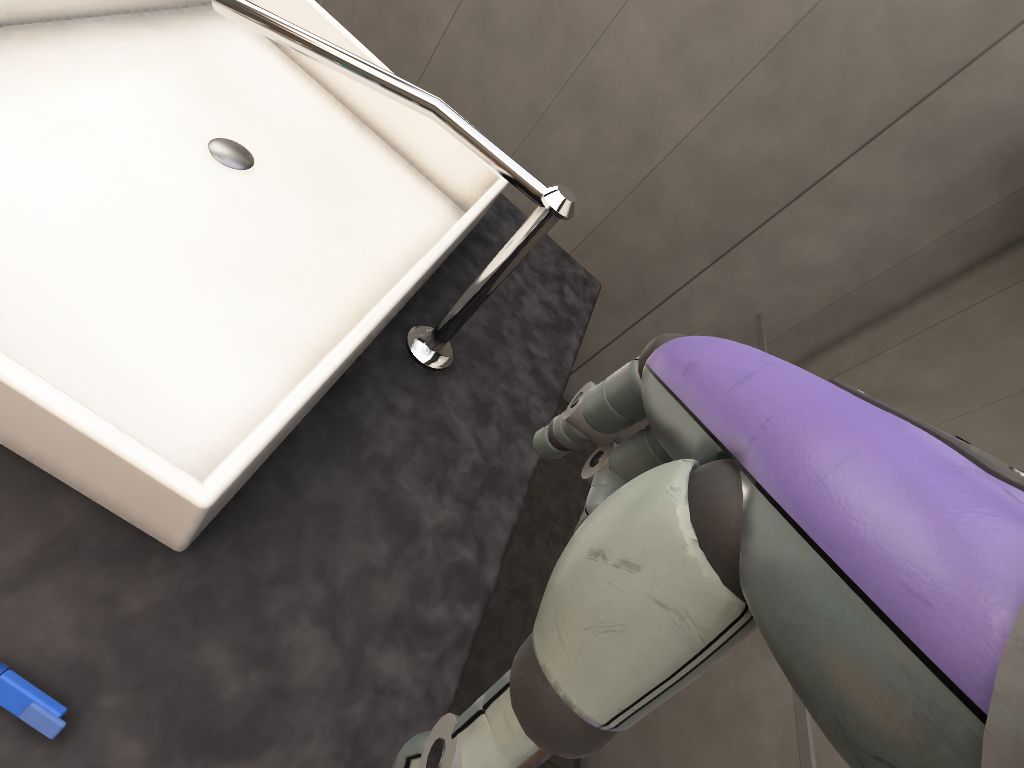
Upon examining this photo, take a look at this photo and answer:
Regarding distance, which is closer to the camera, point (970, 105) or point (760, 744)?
point (760, 744)

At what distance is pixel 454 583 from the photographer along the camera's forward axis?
56.6 cm

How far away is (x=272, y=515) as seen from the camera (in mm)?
490

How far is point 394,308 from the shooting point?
58.9 centimetres

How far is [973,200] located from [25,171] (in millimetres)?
1945

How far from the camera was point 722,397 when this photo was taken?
0.295 ft

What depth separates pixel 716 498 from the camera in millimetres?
77

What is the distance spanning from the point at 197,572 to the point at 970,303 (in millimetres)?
1839

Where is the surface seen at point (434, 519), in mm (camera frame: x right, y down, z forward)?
(-89, 155, 591)

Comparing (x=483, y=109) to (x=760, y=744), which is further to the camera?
(x=483, y=109)

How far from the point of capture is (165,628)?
1.320ft

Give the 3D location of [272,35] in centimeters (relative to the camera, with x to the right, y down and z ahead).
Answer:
(-23.5, -34.3, 50.9)

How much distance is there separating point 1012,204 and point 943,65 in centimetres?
42.7

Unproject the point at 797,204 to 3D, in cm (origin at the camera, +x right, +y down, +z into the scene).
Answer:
(83.8, -52.7, 151.8)

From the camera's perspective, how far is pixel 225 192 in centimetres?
63.1

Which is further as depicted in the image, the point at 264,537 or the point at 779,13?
the point at 779,13

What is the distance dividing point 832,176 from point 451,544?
4.929 ft

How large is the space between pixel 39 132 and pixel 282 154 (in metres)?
0.261

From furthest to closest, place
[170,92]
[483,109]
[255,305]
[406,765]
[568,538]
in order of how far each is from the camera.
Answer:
1. [568,538]
2. [483,109]
3. [170,92]
4. [255,305]
5. [406,765]

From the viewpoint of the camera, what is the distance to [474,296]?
2.053 feet

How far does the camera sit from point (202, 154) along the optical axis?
2.098ft

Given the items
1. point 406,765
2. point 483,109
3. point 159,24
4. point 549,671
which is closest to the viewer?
point 549,671

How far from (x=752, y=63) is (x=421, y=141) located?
39.65 inches
